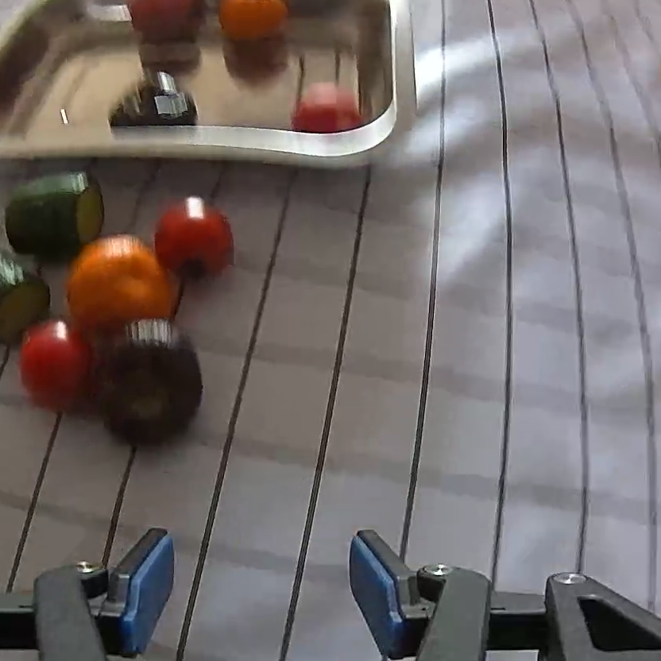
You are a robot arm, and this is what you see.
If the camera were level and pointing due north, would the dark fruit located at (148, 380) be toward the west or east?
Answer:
West.
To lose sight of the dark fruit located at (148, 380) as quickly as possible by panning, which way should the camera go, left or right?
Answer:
Right.
